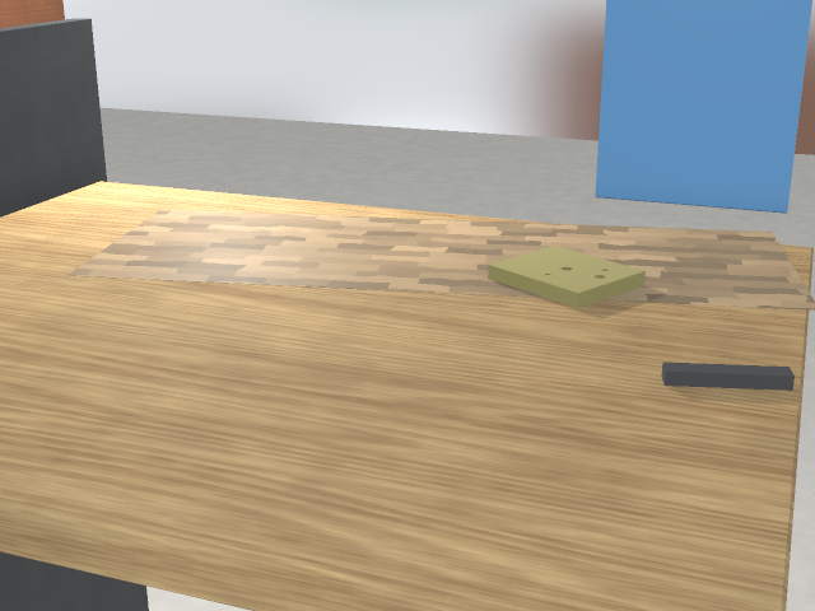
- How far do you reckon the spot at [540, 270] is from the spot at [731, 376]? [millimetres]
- ~214 millimeters
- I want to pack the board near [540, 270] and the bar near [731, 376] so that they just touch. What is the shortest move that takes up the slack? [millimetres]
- ~127 millimeters
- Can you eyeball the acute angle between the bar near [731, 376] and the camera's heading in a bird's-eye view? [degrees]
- ~84 deg
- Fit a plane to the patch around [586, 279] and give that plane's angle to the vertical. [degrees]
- ~90 deg
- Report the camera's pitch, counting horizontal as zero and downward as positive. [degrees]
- ~20 deg
